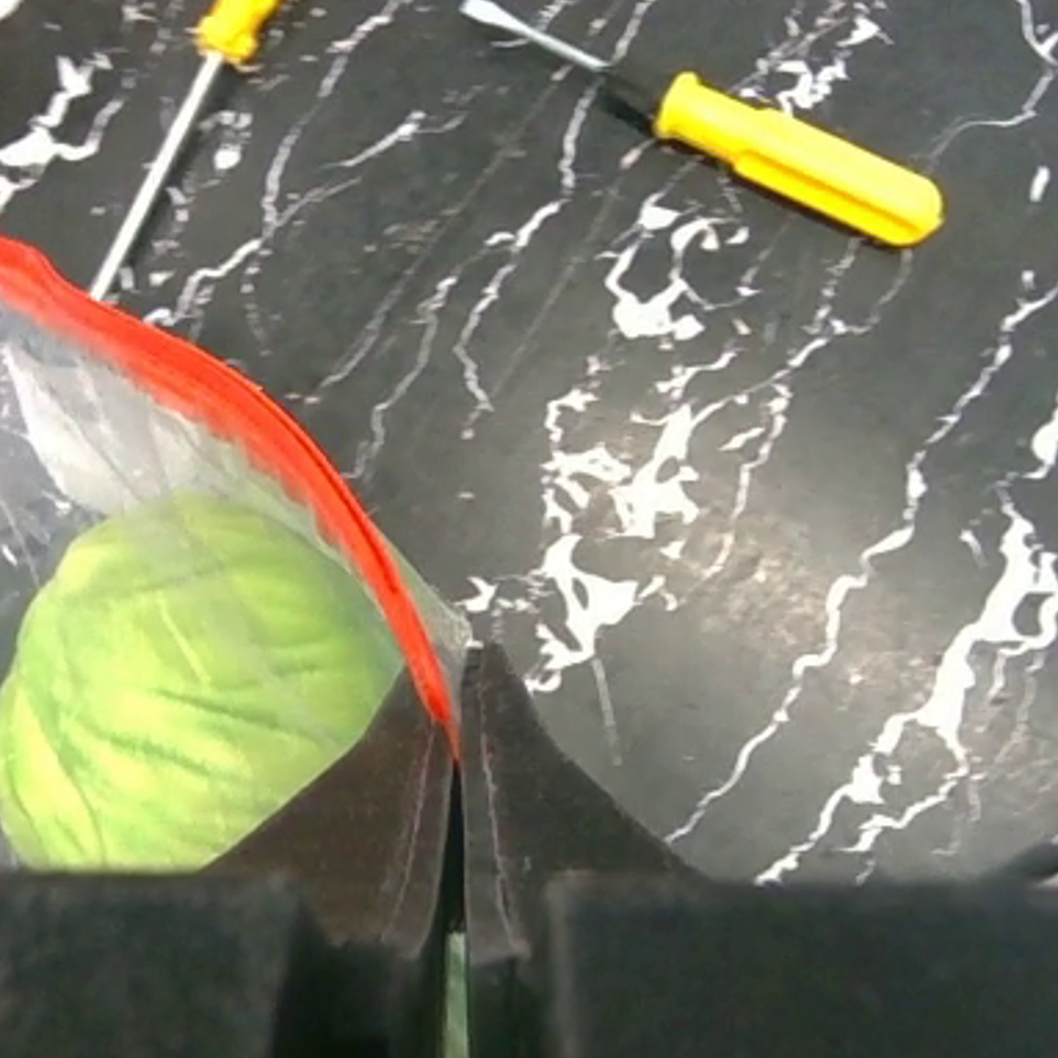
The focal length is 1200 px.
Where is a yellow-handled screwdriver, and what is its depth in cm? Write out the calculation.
Pixel: (819, 169)
Endpoints: (462, 10), (938, 225)
Size in pixels = sqrt((938 - 462)^2 + (225 - 10)^2) = 522 px
Actual size ≈ 14.9 cm
Depth = focal length * actual size / size in pixels = 1200 * 14.9 / 522 = 34.3 cm
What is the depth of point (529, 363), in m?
0.349
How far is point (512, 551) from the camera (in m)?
0.344
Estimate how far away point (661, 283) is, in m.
0.347
